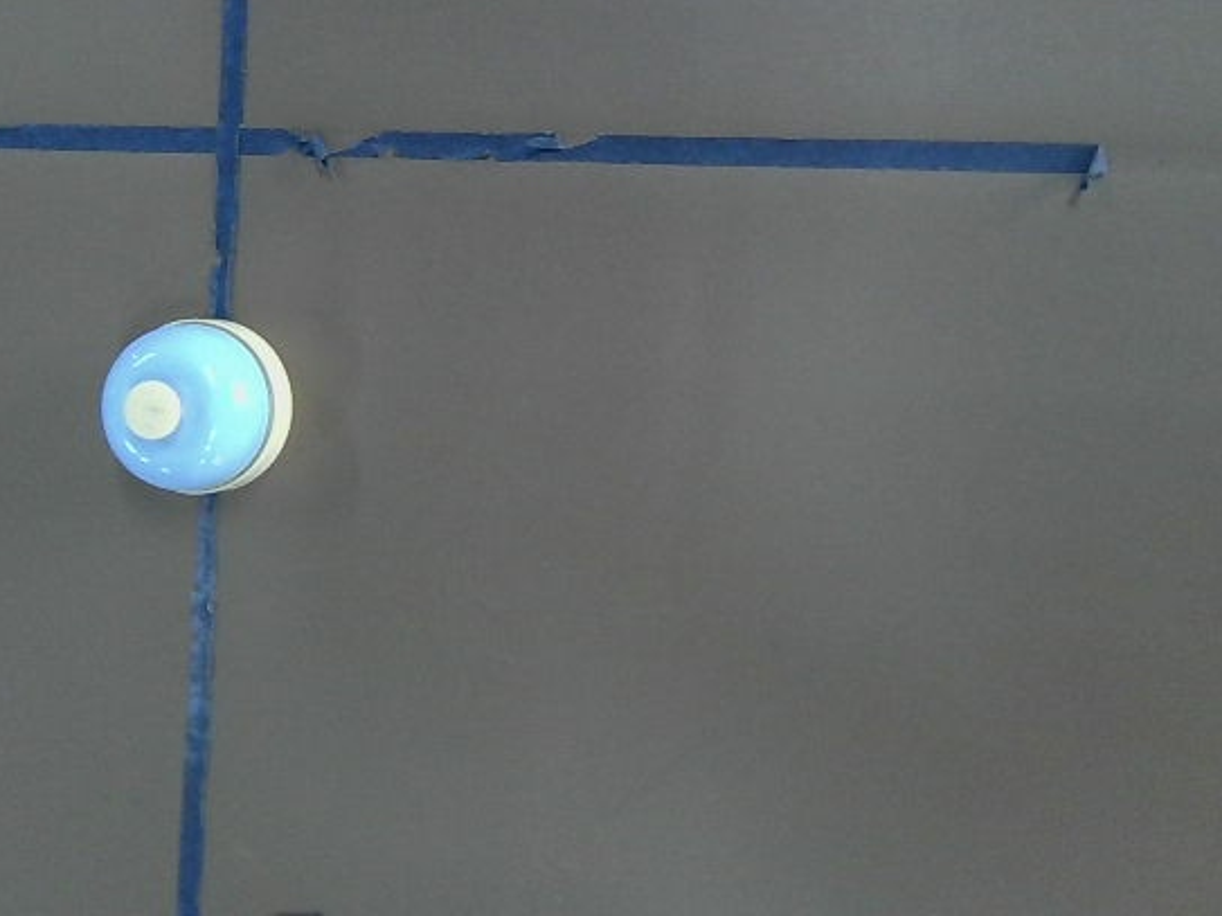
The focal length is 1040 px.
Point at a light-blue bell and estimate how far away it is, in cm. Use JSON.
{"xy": [196, 408], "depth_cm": 35.3}
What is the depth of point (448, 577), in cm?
38.0
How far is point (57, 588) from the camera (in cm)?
40.5
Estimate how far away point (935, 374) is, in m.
0.35
